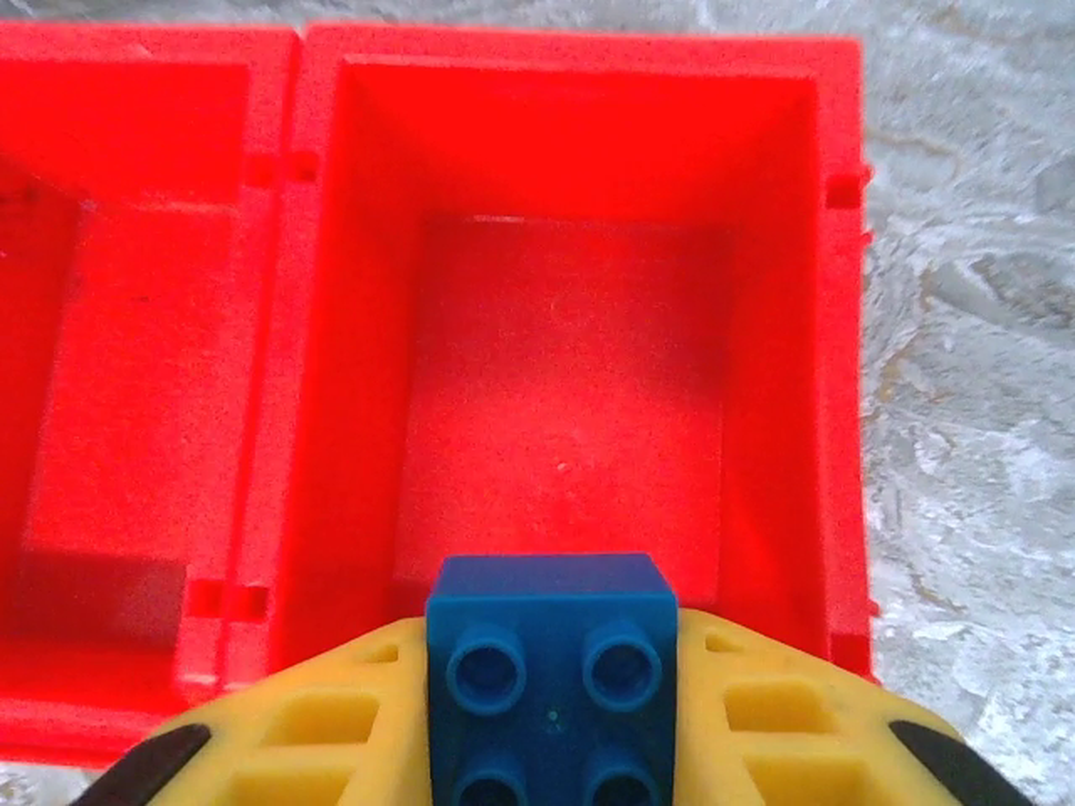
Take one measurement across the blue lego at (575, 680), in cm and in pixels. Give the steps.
Physical size ≈ 2.8 cm
Edges: (429, 680), (676, 680)
Apparent size = 676 - 429 = 247 px
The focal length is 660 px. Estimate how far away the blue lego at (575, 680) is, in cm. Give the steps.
Depth = focal length * physical size / apparent size = 660 * 2.8 / 247 = 7.5 cm
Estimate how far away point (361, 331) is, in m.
0.165
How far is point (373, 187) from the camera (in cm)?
16.5
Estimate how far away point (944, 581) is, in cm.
19.2
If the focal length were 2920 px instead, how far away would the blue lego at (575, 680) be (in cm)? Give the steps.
Depth = focal length * physical size / apparent size = 2920 * 2.8 / 247 = 33.1 cm
